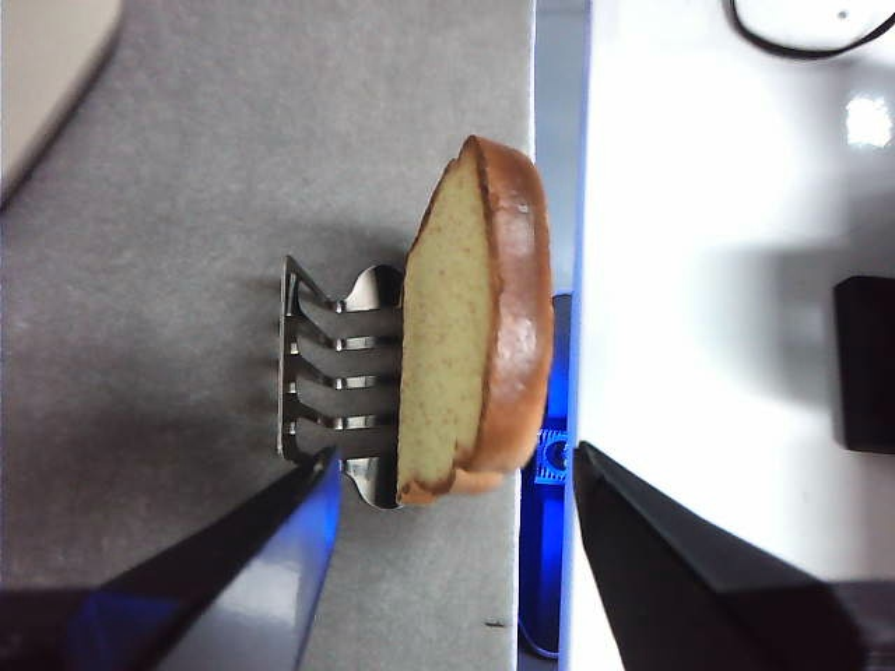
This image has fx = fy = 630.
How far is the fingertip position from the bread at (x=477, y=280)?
~7.0 cm
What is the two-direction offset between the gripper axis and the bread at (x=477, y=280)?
right: 0.4 cm and up: 2.4 cm
